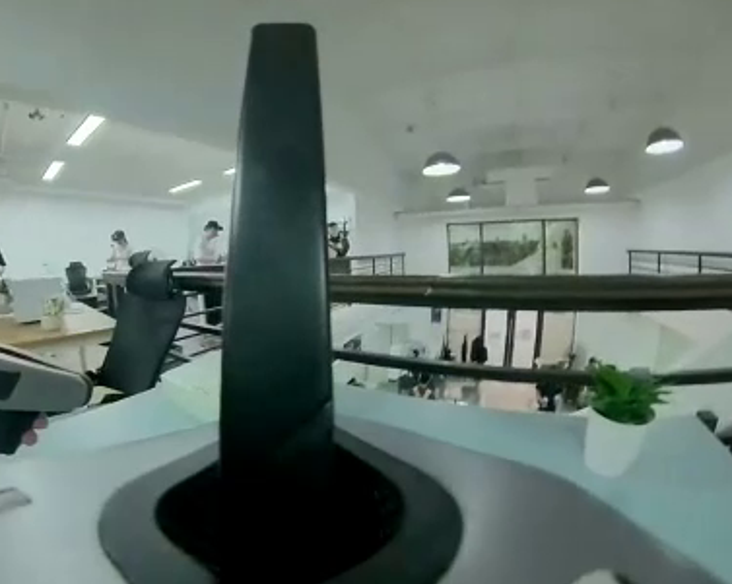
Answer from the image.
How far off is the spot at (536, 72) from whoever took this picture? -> Roughly 313 cm.
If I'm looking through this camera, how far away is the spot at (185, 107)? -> Roughly 175 cm.
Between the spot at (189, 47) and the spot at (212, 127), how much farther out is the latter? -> Roughly 52 cm.
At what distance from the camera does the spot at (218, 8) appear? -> Roughly 145 cm.
